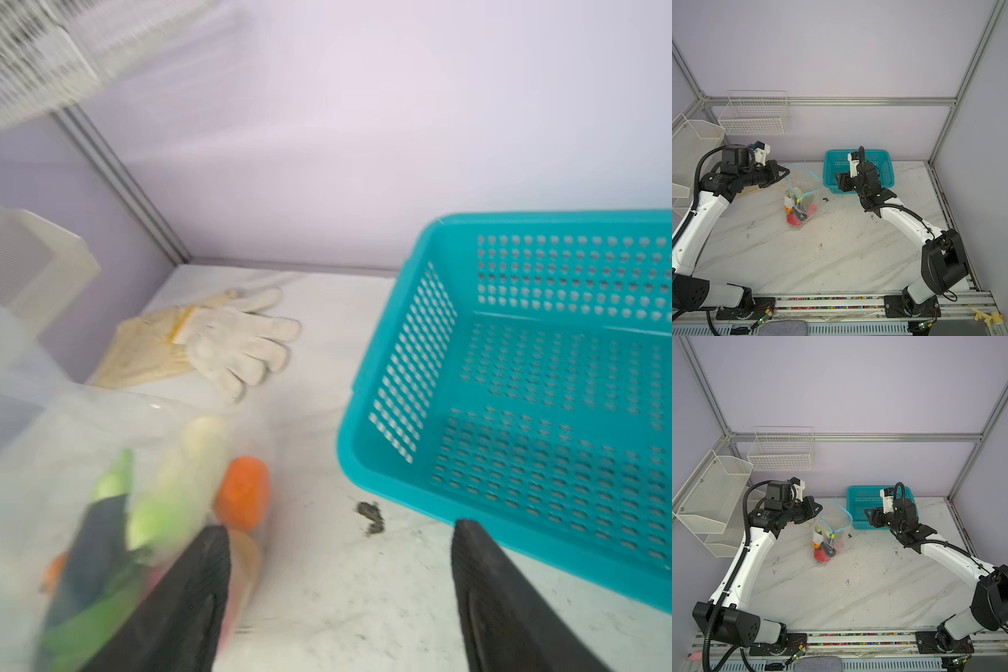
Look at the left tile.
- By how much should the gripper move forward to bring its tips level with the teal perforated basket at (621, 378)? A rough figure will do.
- About 21cm.
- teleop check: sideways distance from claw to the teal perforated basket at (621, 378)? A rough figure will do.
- 25cm right, approximately.
